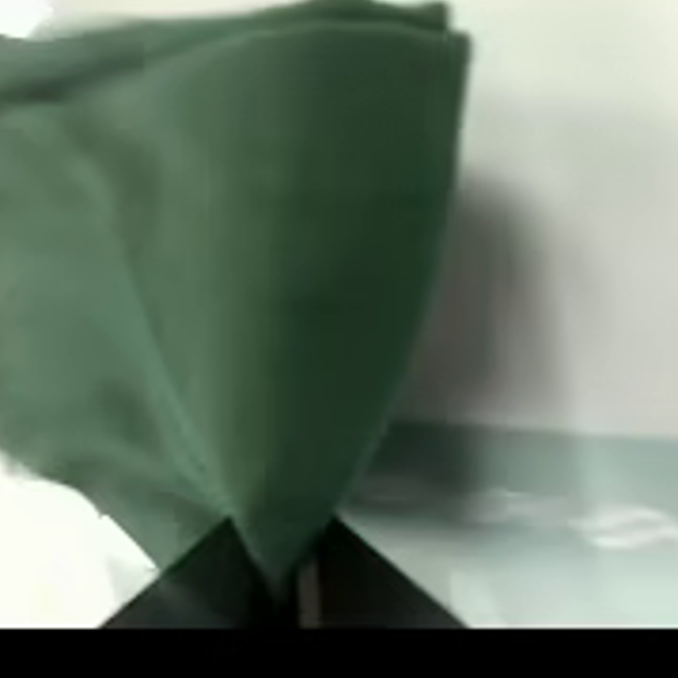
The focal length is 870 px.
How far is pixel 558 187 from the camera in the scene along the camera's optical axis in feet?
0.537

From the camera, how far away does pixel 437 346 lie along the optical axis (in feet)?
0.664

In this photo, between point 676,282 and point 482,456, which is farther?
point 482,456

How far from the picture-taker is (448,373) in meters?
0.202

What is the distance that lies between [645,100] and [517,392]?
2.59 inches

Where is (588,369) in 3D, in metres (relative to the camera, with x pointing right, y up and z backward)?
(0.048, -0.006, -0.171)

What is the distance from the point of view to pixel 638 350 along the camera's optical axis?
0.531 ft

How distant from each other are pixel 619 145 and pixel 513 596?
0.104m

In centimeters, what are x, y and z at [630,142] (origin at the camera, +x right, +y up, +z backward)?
(4.8, 3.3, -15.0)

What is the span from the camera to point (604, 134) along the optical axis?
0.503ft

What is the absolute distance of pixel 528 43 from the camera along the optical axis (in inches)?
6.36

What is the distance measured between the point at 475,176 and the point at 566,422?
0.175ft

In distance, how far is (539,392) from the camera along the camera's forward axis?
18.3 centimetres

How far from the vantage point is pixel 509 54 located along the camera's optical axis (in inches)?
6.50

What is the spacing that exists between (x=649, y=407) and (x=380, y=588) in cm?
6.1

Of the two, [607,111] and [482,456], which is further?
[482,456]

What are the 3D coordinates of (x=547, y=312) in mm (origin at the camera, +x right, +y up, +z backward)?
(41, 5, -175)

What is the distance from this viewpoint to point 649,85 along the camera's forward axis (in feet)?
0.478

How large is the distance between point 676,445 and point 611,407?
0.044 feet

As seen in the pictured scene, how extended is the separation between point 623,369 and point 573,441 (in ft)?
0.070
